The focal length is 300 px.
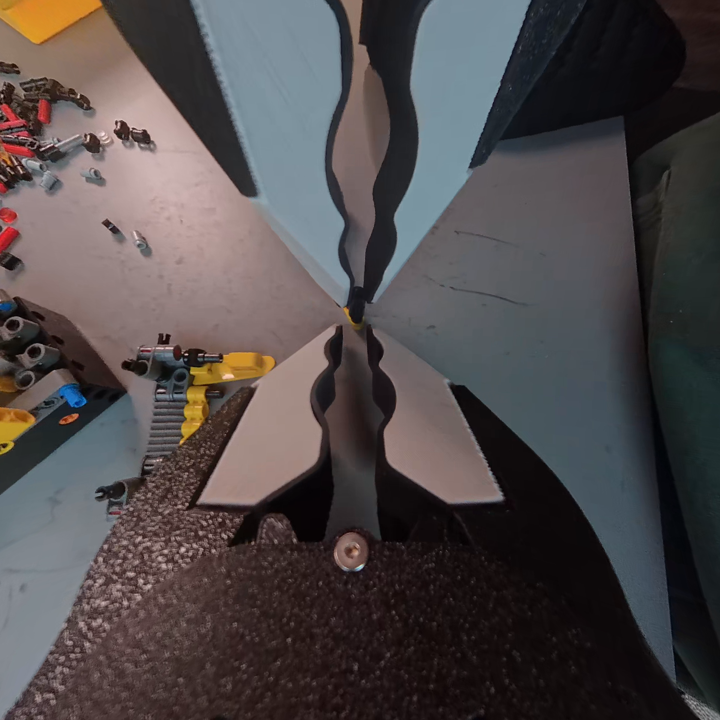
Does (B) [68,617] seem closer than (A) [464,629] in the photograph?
No

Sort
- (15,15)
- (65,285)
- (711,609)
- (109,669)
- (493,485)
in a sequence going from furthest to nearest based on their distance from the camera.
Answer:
(15,15), (65,285), (711,609), (493,485), (109,669)

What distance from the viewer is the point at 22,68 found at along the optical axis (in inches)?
7.96

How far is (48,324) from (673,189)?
1.074 feet

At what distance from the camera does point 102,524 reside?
13.4 centimetres

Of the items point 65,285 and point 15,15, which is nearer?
point 65,285

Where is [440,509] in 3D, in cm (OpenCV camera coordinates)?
(1.7, 3.2, 6.4)

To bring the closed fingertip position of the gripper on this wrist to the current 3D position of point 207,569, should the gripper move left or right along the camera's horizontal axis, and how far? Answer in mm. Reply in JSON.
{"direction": "left", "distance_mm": 25}

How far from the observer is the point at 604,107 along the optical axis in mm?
195

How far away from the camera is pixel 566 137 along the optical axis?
19.9 cm

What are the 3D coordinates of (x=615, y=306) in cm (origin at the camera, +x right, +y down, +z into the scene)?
(14.2, -3.0, 16.8)

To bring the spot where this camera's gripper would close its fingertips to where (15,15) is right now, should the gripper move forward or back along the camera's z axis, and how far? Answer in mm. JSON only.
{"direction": "forward", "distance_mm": 37}

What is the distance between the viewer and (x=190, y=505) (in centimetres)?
6.3

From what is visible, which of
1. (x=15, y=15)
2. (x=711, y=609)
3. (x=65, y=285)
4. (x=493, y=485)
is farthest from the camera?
(x=15, y=15)

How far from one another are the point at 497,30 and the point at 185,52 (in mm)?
61

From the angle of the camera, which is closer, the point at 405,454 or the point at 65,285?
the point at 405,454

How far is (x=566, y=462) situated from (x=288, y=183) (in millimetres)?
166

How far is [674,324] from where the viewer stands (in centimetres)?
13.6

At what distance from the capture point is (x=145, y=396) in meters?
0.149

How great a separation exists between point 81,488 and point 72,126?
220mm

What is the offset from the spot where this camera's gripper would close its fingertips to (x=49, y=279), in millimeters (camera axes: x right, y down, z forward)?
(-169, -29, 12)

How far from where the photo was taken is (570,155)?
195mm

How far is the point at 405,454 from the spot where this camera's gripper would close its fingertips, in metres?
0.088

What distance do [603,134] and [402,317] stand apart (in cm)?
19.0

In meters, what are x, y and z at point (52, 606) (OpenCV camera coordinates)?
(-0.128, 0.103, 0.126)

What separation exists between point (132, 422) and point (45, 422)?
1.17 inches

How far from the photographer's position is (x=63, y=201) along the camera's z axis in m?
0.177
